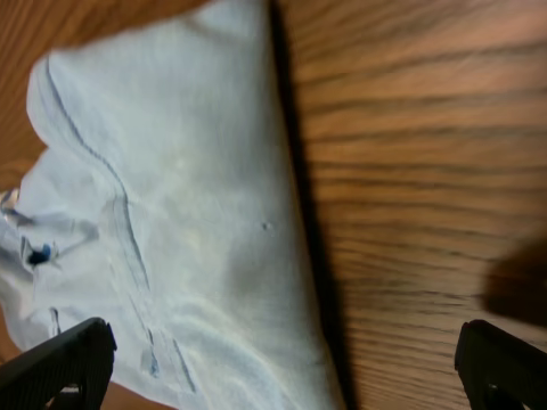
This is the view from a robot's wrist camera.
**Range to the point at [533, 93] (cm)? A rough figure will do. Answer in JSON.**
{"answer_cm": 8}

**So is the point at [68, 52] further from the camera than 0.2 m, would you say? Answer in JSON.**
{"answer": false}

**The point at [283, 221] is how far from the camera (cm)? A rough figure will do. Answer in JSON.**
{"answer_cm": 13}

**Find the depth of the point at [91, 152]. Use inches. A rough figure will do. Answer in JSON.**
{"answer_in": 7}

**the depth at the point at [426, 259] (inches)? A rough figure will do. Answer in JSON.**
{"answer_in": 4}

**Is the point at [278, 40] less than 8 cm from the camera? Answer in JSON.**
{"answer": false}

